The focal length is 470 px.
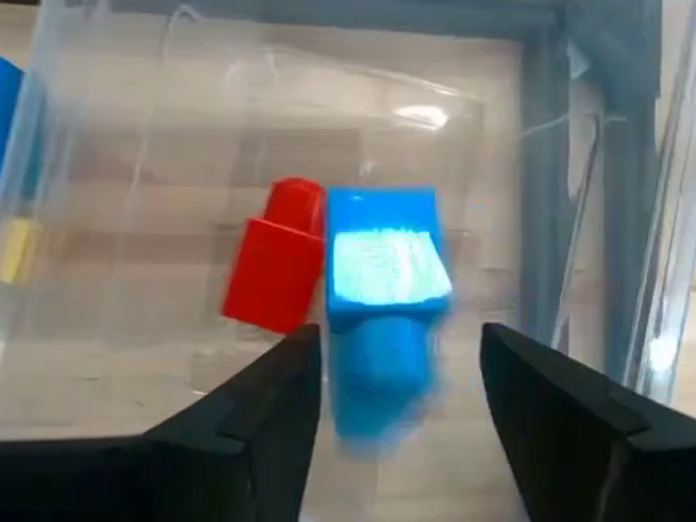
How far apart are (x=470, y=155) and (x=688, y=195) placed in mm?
146

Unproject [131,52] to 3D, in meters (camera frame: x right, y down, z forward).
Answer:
(-0.123, -0.118, 0.269)

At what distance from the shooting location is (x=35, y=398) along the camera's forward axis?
0.262 meters

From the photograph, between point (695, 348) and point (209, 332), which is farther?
point (695, 348)

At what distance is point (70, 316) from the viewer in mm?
264

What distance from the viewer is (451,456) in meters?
0.281

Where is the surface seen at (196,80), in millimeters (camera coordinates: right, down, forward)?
(-87, -104, 272)

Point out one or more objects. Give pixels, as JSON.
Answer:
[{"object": "blue brick", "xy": [386, 268]}, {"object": "red brick", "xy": [277, 268]}]

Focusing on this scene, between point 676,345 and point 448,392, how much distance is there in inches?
5.96

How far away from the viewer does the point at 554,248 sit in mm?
286

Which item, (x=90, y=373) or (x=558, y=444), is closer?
(x=558, y=444)

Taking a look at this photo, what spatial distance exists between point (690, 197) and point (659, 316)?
8.3 cm

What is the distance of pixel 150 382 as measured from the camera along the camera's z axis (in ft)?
0.876

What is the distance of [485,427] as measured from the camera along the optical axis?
11.16 inches

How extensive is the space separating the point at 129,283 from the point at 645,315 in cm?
30.2

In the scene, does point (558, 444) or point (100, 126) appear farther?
point (100, 126)

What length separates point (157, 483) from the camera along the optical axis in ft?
0.123

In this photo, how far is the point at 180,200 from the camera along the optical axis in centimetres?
27.0
